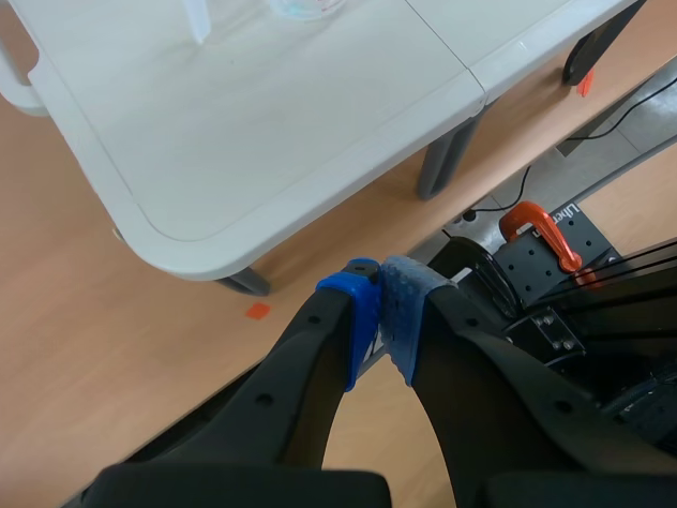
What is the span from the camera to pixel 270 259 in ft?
1.670

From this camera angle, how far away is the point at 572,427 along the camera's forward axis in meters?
0.061

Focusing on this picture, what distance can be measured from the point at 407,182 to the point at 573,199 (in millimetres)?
199

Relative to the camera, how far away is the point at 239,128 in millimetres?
307

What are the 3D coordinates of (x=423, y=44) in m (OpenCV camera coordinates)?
(0.063, -0.156, 0.314)

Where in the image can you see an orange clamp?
(542,227)

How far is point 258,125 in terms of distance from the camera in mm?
307

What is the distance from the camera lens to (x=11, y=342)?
0.507 meters

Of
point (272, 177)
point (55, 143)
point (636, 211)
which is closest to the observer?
point (272, 177)

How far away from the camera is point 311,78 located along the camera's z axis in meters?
0.313

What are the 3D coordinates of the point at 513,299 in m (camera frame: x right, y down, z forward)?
(0.193, 0.050, 0.460)

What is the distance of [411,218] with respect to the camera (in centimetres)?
51.3

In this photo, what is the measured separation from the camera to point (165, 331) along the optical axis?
498 mm

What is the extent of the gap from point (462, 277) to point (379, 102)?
253mm

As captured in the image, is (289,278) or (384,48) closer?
(384,48)

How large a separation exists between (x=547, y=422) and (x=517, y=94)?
0.566 m

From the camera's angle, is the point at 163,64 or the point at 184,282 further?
the point at 184,282

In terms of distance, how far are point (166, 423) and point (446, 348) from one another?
47.6 cm
